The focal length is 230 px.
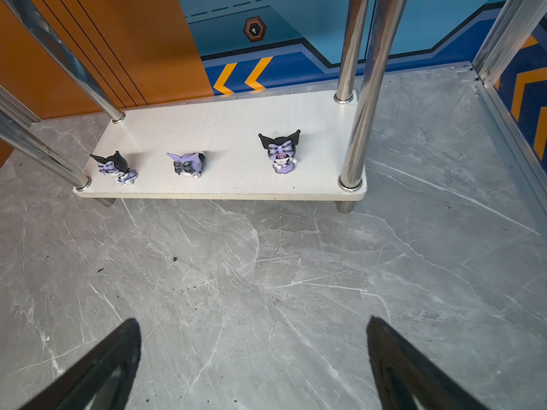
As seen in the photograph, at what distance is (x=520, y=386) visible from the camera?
0.266m

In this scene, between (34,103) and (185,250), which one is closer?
(185,250)

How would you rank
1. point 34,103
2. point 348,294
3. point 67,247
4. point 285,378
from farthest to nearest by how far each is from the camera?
point 34,103 > point 67,247 > point 348,294 > point 285,378

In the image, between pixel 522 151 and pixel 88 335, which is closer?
pixel 88 335

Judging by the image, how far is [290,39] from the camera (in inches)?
18.74

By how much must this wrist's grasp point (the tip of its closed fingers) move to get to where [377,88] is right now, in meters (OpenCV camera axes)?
(0.093, -0.136, 0.096)

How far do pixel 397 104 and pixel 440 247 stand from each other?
0.266 m

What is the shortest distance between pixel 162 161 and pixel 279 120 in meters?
0.215

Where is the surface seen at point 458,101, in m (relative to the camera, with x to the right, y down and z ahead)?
(0.328, -0.174, 0.441)

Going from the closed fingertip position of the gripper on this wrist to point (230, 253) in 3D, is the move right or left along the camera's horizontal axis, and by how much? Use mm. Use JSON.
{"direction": "left", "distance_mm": 60}

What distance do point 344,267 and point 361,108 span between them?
0.206m

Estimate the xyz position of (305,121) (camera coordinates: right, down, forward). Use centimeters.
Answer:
(5.0, -12.9, 38.3)

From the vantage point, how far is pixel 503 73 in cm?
48.6

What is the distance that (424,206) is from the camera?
0.363 metres

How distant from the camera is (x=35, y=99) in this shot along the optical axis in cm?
60.6

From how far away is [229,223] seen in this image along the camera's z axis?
15.43 inches

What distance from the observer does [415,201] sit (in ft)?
1.208

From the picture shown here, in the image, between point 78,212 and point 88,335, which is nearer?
point 88,335

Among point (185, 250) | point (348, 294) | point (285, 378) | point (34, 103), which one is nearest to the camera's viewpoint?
point (285, 378)

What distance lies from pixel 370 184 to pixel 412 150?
0.310 ft

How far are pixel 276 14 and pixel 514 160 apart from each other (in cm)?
45.9

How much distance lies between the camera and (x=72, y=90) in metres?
0.579

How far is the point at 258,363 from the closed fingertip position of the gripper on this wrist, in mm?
247

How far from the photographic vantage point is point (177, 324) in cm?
33.0

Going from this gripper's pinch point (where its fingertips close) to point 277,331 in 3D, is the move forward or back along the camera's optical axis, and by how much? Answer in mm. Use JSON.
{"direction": "forward", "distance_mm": 217}

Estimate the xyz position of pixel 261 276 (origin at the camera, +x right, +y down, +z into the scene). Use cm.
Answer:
(-2.0, 9.9, 34.6)

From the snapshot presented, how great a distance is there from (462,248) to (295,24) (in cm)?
45.6
